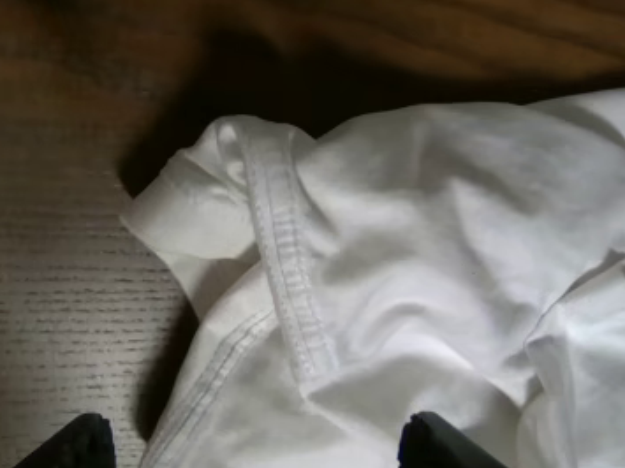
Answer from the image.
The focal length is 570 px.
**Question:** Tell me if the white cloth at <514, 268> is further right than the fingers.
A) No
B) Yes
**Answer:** B)

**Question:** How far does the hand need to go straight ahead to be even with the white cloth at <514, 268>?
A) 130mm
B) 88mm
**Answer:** B)

